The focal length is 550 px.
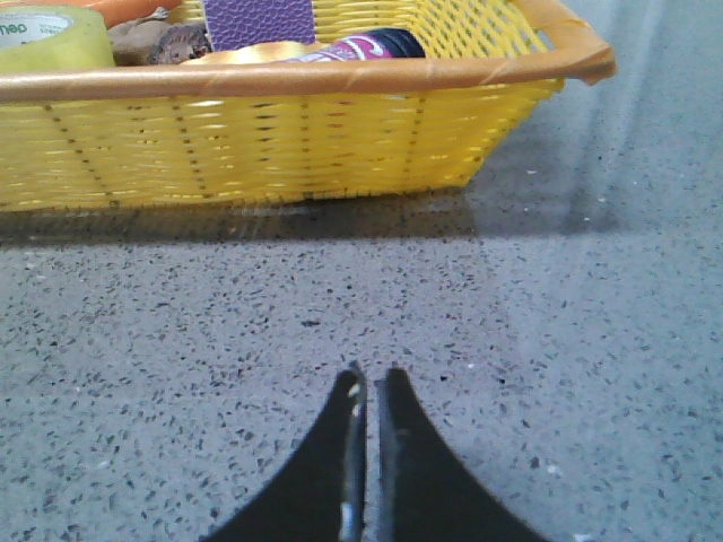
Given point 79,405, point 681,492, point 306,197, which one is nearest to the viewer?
point 681,492

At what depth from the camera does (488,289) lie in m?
0.204

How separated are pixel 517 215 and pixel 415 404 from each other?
0.163 meters

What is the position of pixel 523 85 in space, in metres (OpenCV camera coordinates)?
(0.050, -0.055, 0.175)

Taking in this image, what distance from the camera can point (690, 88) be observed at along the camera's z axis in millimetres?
352

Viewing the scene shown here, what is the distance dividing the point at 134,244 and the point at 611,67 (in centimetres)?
18.8

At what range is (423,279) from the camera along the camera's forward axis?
209 mm

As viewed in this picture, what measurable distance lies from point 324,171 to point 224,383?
3.45 inches

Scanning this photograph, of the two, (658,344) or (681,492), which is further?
(658,344)

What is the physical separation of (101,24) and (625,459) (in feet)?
1.013

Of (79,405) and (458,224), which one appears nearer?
(79,405)

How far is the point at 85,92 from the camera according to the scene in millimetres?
171

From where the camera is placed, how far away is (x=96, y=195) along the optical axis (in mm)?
226

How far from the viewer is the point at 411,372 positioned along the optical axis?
0.174 m

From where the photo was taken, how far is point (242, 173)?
21.3 cm

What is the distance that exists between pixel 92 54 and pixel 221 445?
21.5 cm

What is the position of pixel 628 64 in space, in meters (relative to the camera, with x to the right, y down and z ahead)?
(0.183, -0.135, 0.389)

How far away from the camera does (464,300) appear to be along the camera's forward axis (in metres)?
0.199

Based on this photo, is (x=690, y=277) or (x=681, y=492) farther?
(x=690, y=277)

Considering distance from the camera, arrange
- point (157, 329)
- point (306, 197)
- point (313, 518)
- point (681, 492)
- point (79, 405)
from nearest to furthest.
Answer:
point (313, 518) < point (681, 492) < point (79, 405) < point (157, 329) < point (306, 197)

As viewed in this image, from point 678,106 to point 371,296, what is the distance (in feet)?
0.807

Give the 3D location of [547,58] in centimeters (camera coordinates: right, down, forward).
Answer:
(5.5, -6.1, 17.0)

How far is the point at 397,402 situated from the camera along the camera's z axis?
9.7 cm
